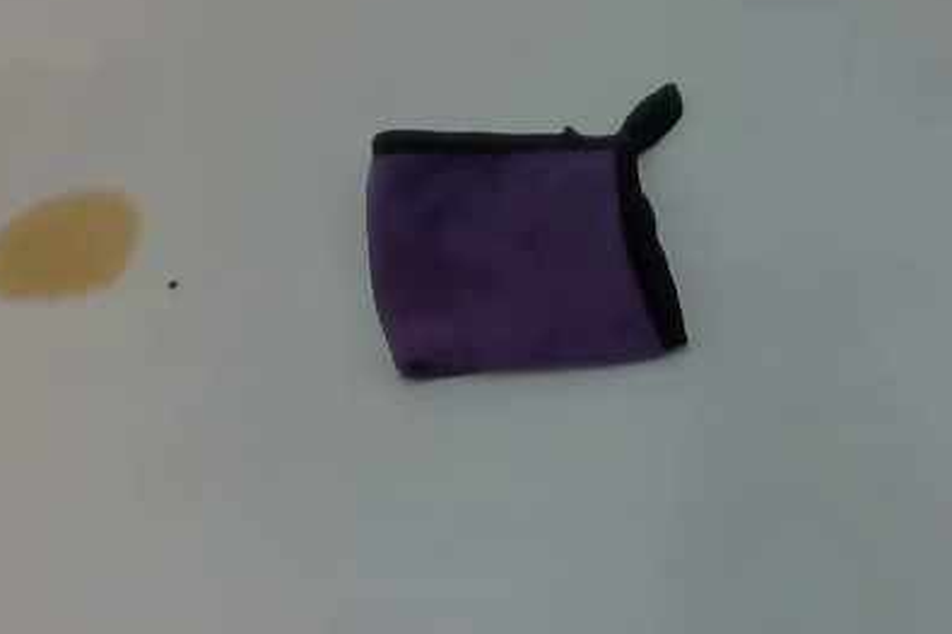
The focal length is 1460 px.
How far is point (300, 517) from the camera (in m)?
0.53
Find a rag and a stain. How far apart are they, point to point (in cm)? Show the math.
Rag: pixel (526, 261), depth ≈ 57.9 cm
Stain: pixel (56, 244), depth ≈ 59.5 cm
Offset across the image ≈ 19.0 cm
Depth offset = 59.5 - 57.9 = 1.6 cm
Total distance = √(offset across the image² + depth offset²) = √(19.0² + 1.6²) = 19.1 cm
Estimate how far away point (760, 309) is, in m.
0.58
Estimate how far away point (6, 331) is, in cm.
57.2
